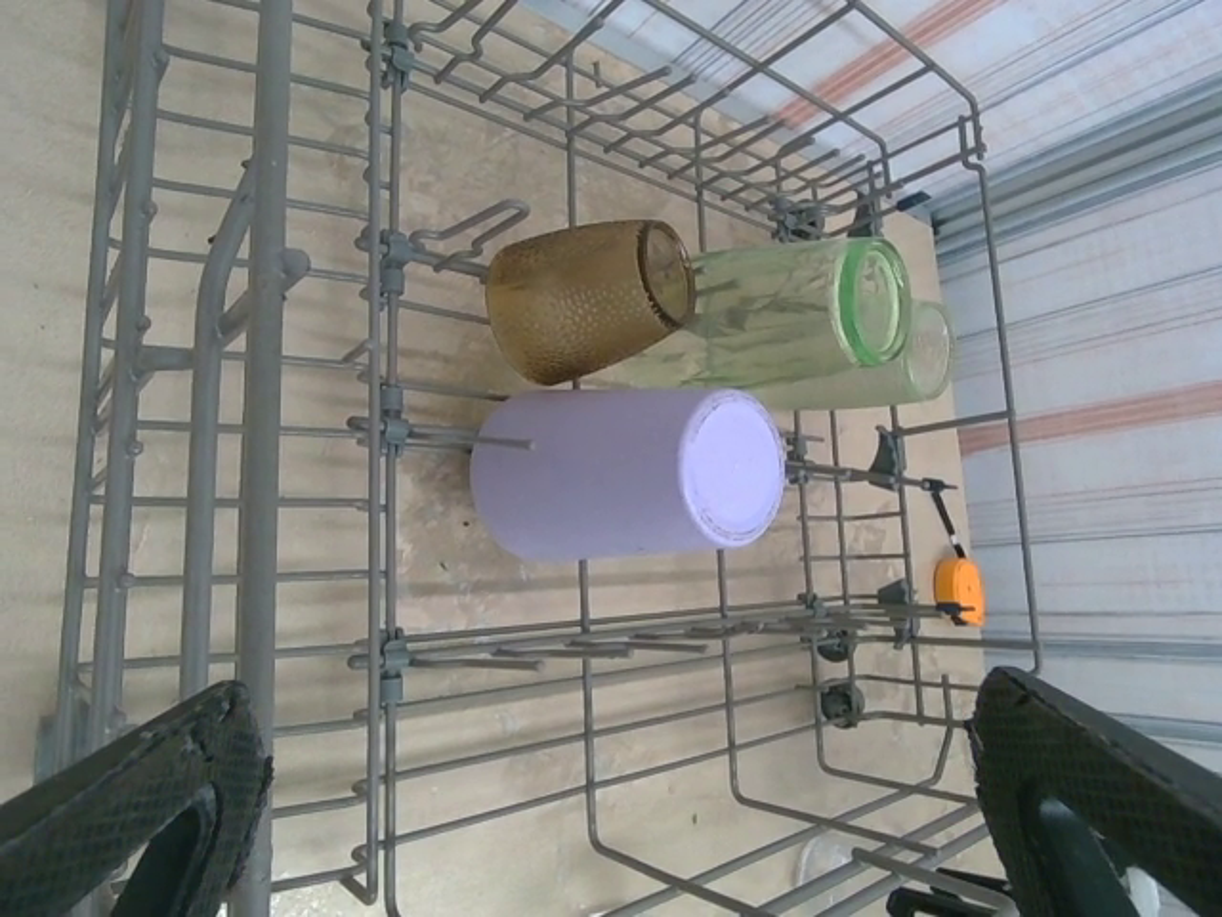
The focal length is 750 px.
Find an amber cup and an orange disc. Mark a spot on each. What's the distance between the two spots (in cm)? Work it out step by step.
Amber cup: at (579, 297), depth ≈ 32.8 cm
Orange disc: at (957, 577), depth ≈ 68.7 cm
Offset in the image plane ≈ 38.6 cm
Depth offset = 68.7 - 32.8 = 35.9 cm
Distance = sqrt(offset in the image plane^2 + depth offset^2) = sqrt(38.6^2 + 35.9^2) = 52.7 cm
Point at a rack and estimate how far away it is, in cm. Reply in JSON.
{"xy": [273, 276], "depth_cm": 11.2}
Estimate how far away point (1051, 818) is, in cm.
8.0
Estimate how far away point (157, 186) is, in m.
0.309
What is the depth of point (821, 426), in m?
0.617
